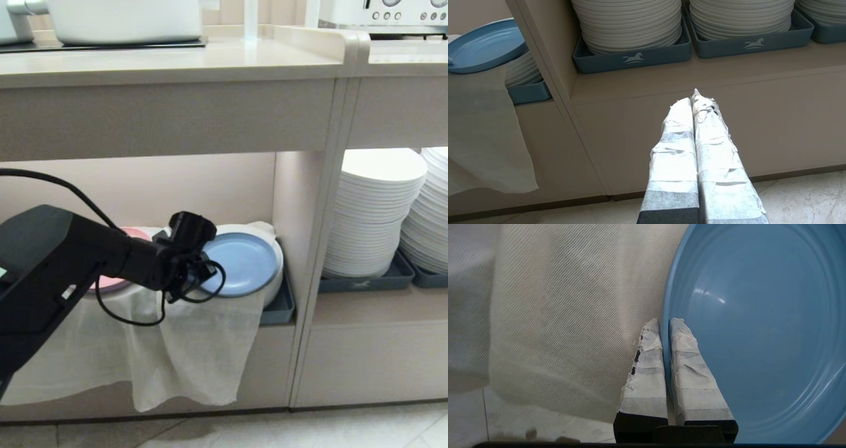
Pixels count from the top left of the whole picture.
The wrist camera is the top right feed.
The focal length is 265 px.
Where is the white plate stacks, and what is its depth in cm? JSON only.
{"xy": [628, 7], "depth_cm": 50.4}
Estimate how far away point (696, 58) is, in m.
0.580
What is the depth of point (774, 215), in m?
0.716
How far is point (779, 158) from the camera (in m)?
0.709
